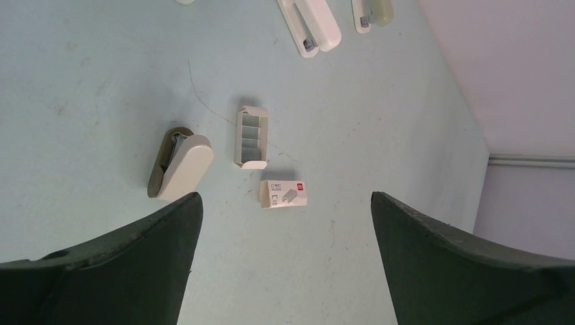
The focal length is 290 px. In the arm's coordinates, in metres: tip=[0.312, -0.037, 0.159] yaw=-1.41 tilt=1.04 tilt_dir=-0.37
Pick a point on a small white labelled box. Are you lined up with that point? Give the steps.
Small white labelled box: pixel (282, 193)
Where the gripper would land, going straight down: (197, 182)
Offset right in the picture: about 0.108 m
Offset up in the picture: about -0.023 m
Picture right, in the arm's axes = (cos(yaw), sin(yaw)) = (cos(-1.41), sin(-1.41)) = (0.160, -0.987)
Picture up, in the arm's axes = (-sin(yaw), cos(yaw)) = (0.987, 0.160)
Move = offset right * picture right + offset up * picture up = 0.108 * (0.160, -0.987) + (-0.023) * (0.987, 0.160) = (-0.005, -0.110) m
New position = tip + move = (0.312, -0.037) + (-0.005, -0.110) = (0.307, -0.147) m
Distance to move = sqrt((-0.005)^2 + (-0.110)^2) = 0.110 m
Lined up (within 0.02 m)? 0.110 >= 0.02, so no
